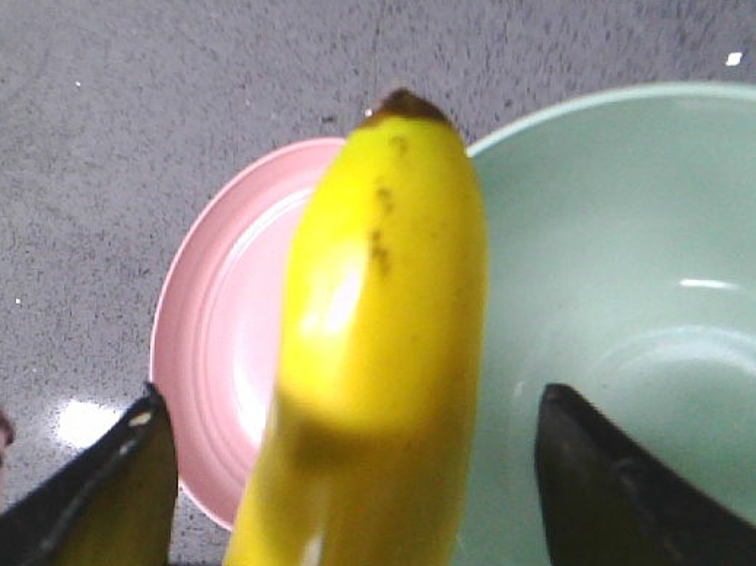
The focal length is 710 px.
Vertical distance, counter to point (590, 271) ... 1.5 inches.
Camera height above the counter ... 11.3 inches.
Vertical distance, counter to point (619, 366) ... 0.8 inches.
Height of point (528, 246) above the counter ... 2.0 inches.
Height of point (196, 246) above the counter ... 0.8 inches.
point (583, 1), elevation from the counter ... 0.0 inches.
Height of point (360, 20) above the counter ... 0.0 inches.
